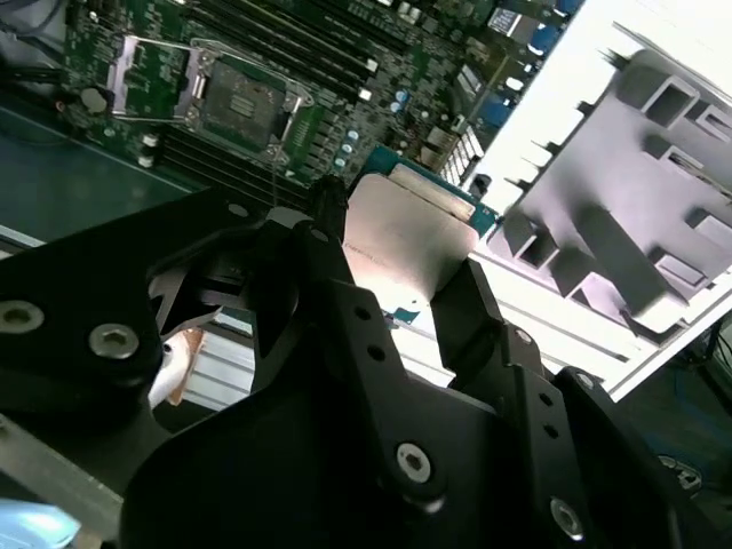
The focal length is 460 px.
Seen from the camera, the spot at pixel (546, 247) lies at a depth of 41 cm.
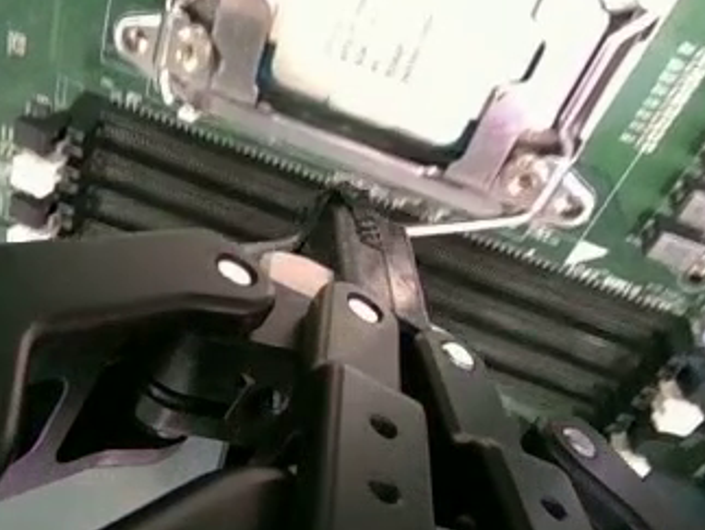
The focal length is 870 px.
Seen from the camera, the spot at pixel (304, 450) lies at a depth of 9 cm.
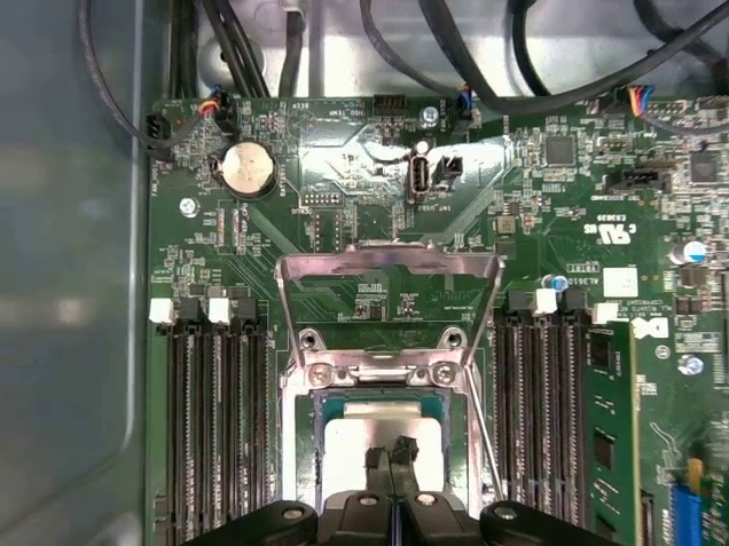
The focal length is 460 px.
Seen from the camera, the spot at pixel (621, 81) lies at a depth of 17 cm.
